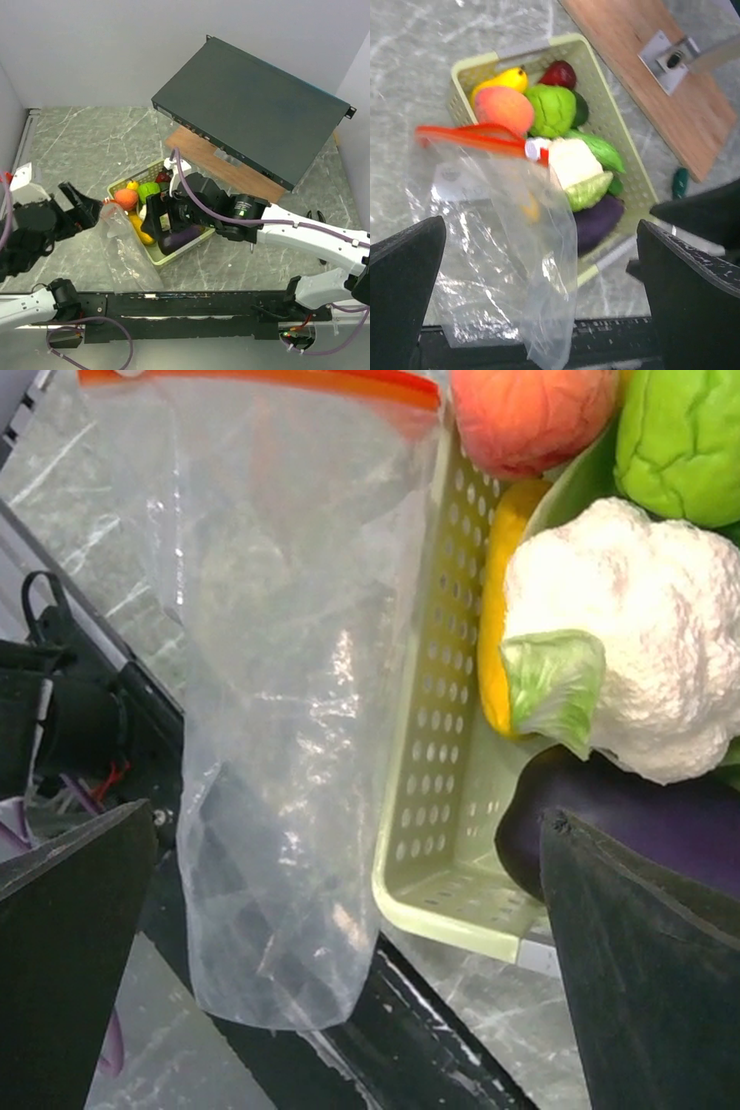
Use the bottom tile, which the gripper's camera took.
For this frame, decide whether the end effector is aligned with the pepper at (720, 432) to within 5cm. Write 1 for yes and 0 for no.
0
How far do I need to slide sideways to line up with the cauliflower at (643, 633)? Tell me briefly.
About 9.1cm to the right.
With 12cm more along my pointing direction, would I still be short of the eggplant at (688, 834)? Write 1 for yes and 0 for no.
0
